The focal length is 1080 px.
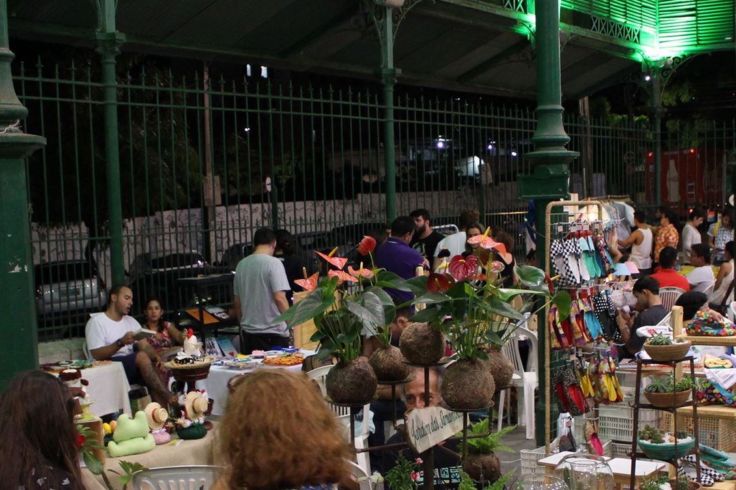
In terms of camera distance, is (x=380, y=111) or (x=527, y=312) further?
(x=380, y=111)

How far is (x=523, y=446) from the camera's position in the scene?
843 centimetres

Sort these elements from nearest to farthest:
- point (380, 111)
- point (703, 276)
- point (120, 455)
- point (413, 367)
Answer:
point (413, 367)
point (120, 455)
point (703, 276)
point (380, 111)

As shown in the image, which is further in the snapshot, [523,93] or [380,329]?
[523,93]

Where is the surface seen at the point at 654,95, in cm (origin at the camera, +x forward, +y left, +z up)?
(2126, -568, 296)

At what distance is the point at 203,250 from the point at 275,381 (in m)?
9.51

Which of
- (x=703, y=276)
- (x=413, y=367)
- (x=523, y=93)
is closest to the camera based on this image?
(x=413, y=367)

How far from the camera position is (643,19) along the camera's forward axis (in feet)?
69.0

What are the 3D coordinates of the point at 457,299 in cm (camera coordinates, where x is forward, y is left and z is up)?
(365, -31, -19)

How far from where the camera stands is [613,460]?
5.27m

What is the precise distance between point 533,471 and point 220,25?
376 inches

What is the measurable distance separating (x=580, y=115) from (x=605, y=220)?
13596 mm

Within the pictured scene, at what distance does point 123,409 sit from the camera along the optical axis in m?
8.62

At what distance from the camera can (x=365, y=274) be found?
3.83m

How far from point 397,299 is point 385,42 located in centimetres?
562

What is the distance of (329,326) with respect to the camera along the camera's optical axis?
3.69 metres

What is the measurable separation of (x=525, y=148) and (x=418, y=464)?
1304 cm

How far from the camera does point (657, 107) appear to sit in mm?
21088

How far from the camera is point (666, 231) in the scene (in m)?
13.1

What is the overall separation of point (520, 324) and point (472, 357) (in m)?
0.30

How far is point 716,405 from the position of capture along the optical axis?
6.23m

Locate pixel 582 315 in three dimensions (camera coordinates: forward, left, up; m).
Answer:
(6.93, -1.40, -0.46)

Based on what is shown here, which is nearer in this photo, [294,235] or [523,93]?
[294,235]
